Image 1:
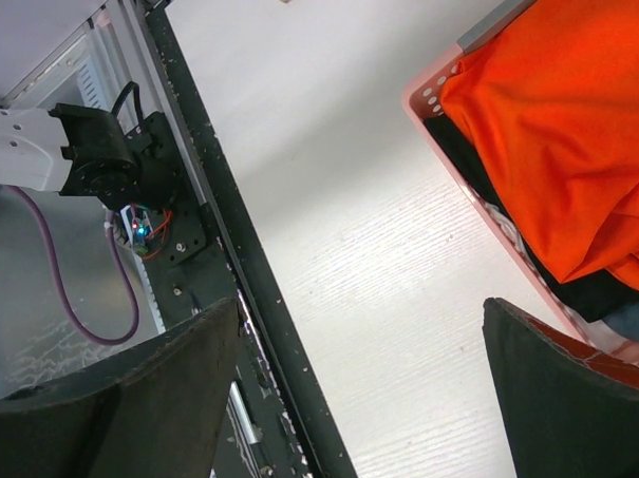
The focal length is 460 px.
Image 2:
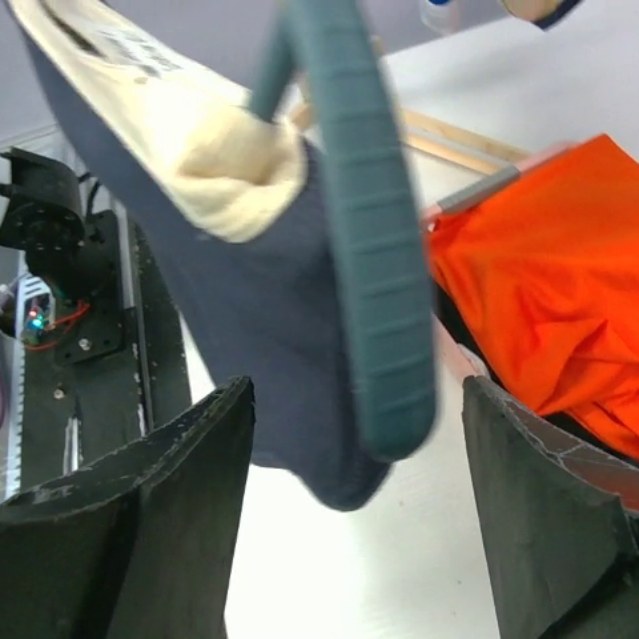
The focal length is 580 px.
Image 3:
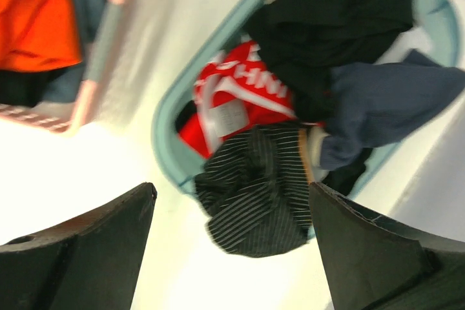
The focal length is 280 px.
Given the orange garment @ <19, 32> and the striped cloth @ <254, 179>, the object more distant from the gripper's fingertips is the orange garment.
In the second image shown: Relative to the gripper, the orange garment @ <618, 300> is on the right.
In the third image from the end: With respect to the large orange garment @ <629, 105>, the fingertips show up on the left side of the frame.
